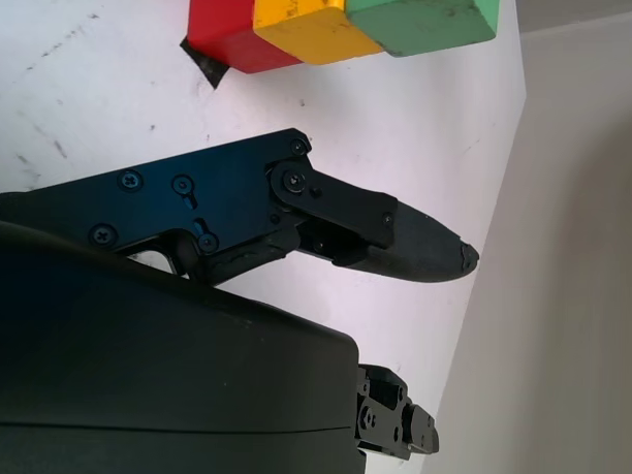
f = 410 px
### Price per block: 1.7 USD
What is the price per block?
The price per block is 1.7 USD.

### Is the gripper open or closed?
The gripper is open.

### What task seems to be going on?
Handling coloured blocks

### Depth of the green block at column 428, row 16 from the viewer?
Around 0.157 m

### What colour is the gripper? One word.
Black

